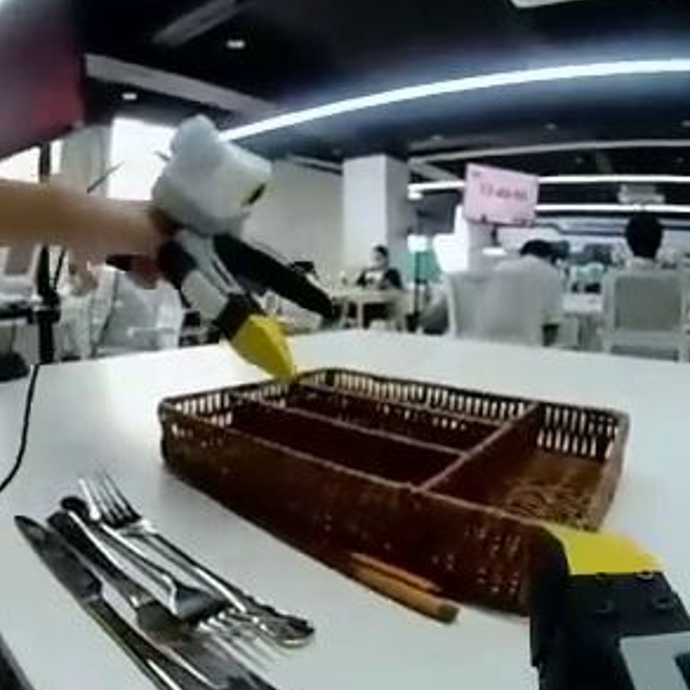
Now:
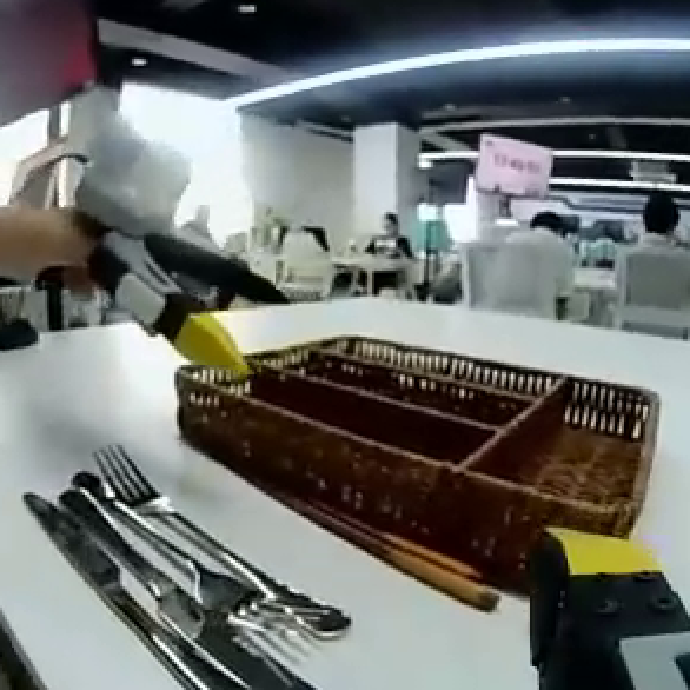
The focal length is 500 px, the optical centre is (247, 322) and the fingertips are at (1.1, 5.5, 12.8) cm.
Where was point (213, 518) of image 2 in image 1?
[190, 539]
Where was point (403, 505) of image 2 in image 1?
[369, 525]
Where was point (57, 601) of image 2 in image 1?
[44, 615]
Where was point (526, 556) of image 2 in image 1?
[486, 570]
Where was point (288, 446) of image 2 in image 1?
[263, 472]
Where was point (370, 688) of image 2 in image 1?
out of view
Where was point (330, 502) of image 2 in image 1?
[301, 524]
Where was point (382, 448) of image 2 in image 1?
[350, 473]
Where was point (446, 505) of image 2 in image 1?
[406, 524]
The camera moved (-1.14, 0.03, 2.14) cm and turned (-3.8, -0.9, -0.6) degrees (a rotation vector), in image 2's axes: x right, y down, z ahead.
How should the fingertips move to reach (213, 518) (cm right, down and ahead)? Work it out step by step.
Same point in image 1: (190, 539)
Lens distortion: too large to triangulate
Depth ≈ 27.5 cm
Right of the camera ≈ -2.0 cm
Down from the camera ≈ 11.5 cm
Offset = (right, down, depth) − fingertips = (-2.0, 11.5, 27.5) − (1.1, 5.5, 12.8) = (-3.1, 6.0, 14.7) cm
Is that point where the fingertips would close? no
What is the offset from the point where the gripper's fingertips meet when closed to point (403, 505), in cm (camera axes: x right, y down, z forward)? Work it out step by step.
Same point in image 1: (369, 525)
Lens distortion: too large to triangulate
Depth ≈ 24.8 cm
Right of the camera ≈ 8.4 cm
Down from the camera ≈ 9.9 cm
Offset = (right, down, depth) − fingertips = (8.4, 9.9, 24.8) − (1.1, 5.5, 12.8) = (7.3, 4.4, 12.0) cm
Is that point where the fingertips would close? no
